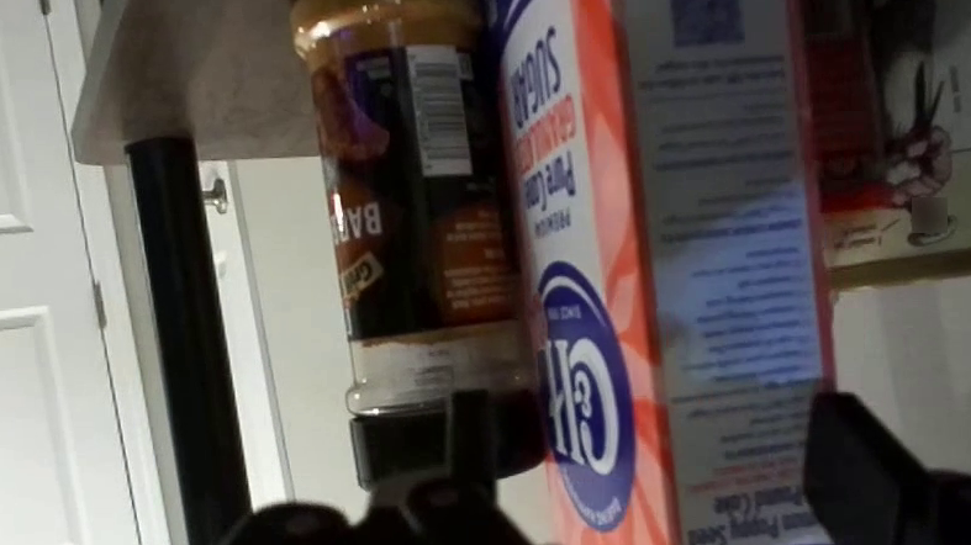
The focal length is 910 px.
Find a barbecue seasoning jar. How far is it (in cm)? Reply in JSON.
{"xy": [386, 22], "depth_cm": 23.5}
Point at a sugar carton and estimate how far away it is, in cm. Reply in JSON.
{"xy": [639, 1], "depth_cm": 17.0}
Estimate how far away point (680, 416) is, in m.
0.17
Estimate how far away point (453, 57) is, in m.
0.24
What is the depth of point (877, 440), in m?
0.14
